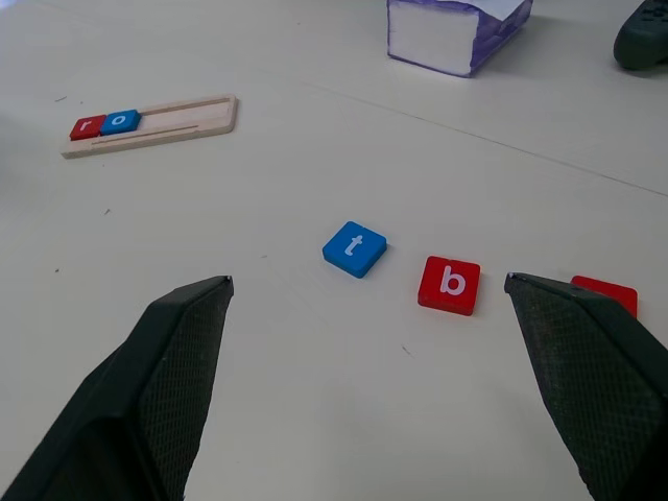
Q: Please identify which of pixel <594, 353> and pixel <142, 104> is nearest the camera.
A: Pixel <594, 353>.
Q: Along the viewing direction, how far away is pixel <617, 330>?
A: 6.9 cm.
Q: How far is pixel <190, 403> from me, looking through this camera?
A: 7.4 cm.
